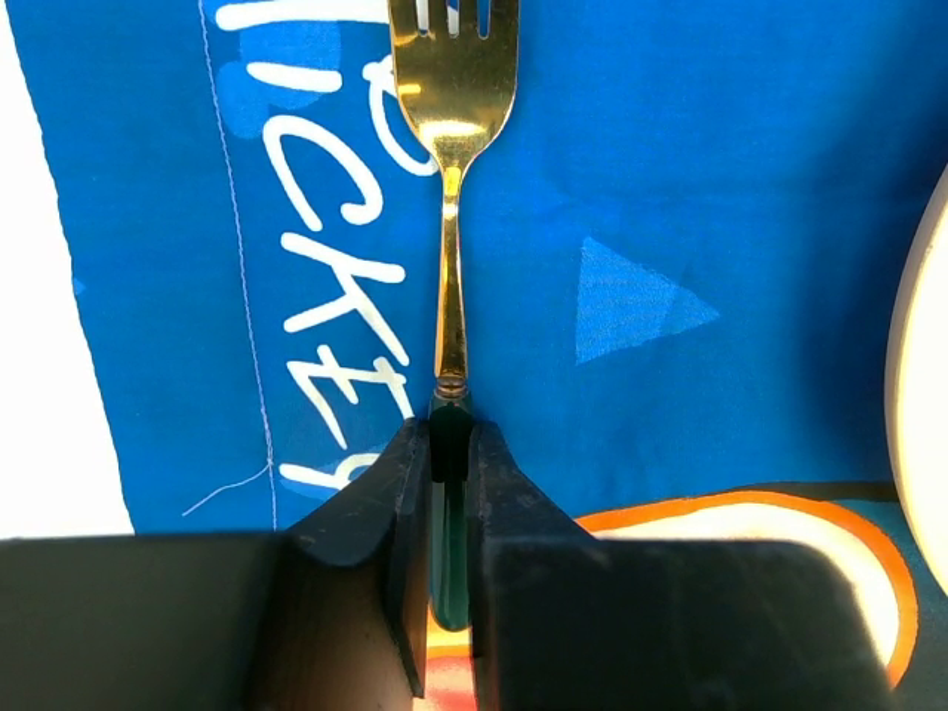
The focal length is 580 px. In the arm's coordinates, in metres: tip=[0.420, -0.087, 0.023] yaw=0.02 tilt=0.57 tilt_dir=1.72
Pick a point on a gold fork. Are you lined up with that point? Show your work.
Gold fork: at (452, 224)
Spot straight below the gripper: (455, 426)
Error right in the image ≈ 0.001 m
Error up in the image ≈ 0.052 m
Image right, in the arm's axes = (cos(yaw), sin(yaw)) = (cos(0.02), sin(0.02)) = (1.000, 0.020)
Image up, in the arm's axes = (-sin(yaw), cos(yaw)) = (-0.020, 1.000)
Move = error right × image right + error up × image up = 0.001 × (1.000, 0.020) + 0.052 × (-0.020, 1.000) = (0.000, 0.052) m
Goal = tip + move = (0.420, -0.087) + (0.000, 0.052) = (0.420, -0.035) m
Length of the move = √(0.000² + 0.052²) = 0.052 m
Lined up (within 0.02 m)? 0.052 ≥ 0.02, so no
